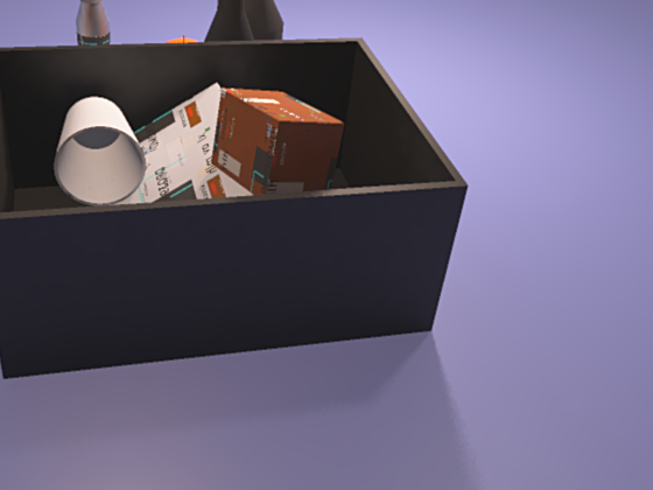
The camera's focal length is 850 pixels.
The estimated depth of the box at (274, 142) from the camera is 70 centimetres.
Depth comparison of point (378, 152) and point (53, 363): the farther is point (378, 152).
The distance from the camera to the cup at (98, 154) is 89 centimetres.
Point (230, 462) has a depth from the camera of 68 centimetres.
